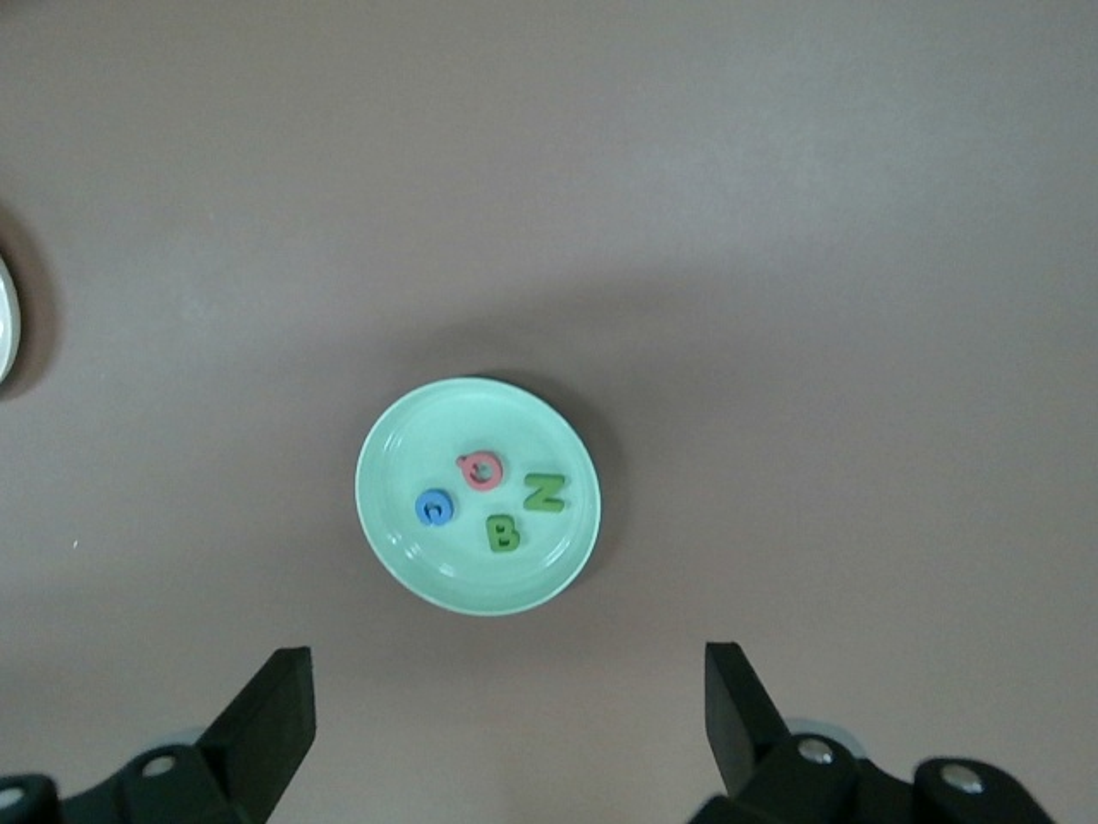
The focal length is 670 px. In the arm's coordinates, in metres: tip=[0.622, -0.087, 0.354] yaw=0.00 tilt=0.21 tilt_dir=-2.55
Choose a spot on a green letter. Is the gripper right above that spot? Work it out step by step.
Green letter: pixel (546, 484)
Spot straight below the gripper: (617, 384)
Gap right in the image ≈ -0.055 m
Gap up in the image ≈ -0.082 m
Image right, in the arm's axes = (cos(yaw), sin(yaw)) = (cos(0.00), sin(0.00)) = (1.000, 0.000)
Image up, in the arm's axes = (-sin(yaw), cos(yaw)) = (0.000, 1.000)
Move = gap right × image right + gap up × image up = -0.055 × (1.000, 0.000) + (-0.082) × (0.000, 1.000) = (-0.055, -0.082) m
New position = tip + move = (0.622, -0.087) + (-0.055, -0.082) = (0.567, -0.169) m
Length of the move = √((-0.055)² + (-0.082)²) = 0.099 m
Lined up (within 0.02 m)? 0.099 ≥ 0.02, so no
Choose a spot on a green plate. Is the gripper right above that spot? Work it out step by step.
Green plate: pixel (477, 541)
Spot straight below the gripper: (617, 384)
Gap right in the image ≈ -0.115 m
Gap up in the image ≈ -0.136 m
Image right, in the arm's axes = (cos(yaw), sin(yaw)) = (cos(0.00), sin(0.00)) = (1.000, 0.000)
Image up, in the arm's axes = (-sin(yaw), cos(yaw)) = (0.000, 1.000)
Move = gap right × image right + gap up × image up = -0.115 × (1.000, 0.000) + (-0.136) × (0.000, 1.000) = (-0.115, -0.136) m
New position = tip + move = (0.622, -0.087) + (-0.115, -0.136) = (0.507, -0.223) m
Length of the move = √((-0.115)² + (-0.136)²) = 0.178 m
Lined up (within 0.02 m)? 0.178 ≥ 0.02, so no
